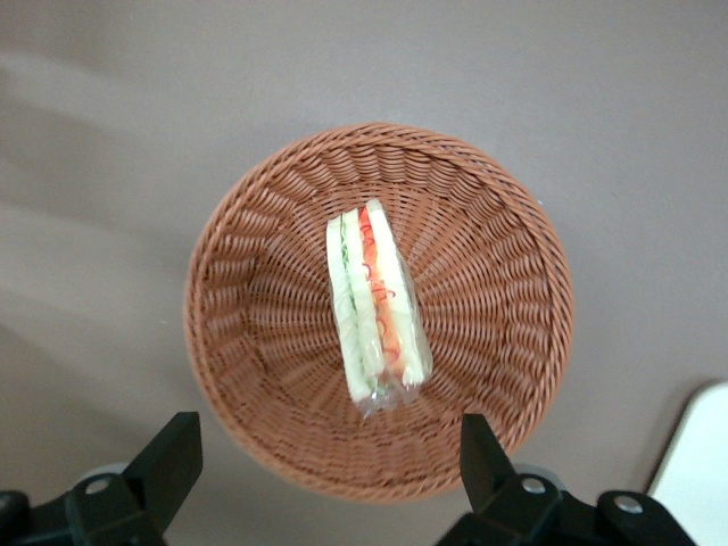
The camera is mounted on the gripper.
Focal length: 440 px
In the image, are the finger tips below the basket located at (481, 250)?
yes
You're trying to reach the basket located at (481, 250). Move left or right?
right
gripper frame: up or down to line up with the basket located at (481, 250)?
up
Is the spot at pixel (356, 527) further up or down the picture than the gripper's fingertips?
down
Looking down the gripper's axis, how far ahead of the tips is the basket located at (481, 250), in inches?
8.2
